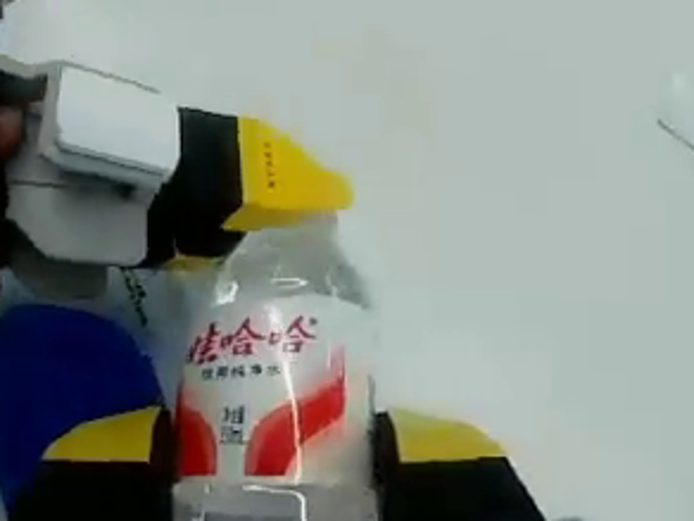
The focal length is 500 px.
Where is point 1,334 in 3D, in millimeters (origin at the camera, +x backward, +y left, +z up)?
(-166, 136, -34)

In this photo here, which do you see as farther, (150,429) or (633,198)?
(633,198)

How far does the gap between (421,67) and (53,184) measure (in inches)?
7.81

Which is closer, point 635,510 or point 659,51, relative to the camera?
point 635,510

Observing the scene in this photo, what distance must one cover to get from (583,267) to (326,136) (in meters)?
0.12

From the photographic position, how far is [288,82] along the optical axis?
24.2cm

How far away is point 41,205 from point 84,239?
0.01m

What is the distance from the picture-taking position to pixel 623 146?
0.688ft

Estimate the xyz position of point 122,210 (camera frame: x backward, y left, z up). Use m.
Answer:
(-0.104, 0.050, 0.011)

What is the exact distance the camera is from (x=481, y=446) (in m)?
0.10

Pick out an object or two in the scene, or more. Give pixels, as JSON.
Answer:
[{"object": "clear plastic water bottle", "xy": [267, 448]}]

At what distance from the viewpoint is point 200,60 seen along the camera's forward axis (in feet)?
0.84

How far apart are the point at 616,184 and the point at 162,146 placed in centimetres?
19.0

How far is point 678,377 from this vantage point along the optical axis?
15.8 centimetres

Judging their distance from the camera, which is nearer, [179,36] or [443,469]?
[443,469]

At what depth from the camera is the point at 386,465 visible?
0.10 meters

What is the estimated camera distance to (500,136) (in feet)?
0.71

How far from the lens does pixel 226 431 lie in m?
0.10
